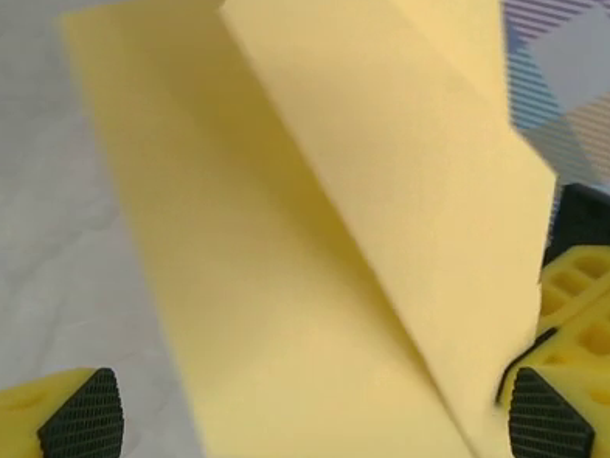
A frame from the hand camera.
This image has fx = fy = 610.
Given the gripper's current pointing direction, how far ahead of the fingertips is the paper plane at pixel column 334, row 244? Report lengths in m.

0.046

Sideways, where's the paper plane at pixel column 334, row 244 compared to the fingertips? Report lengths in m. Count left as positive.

-0.005

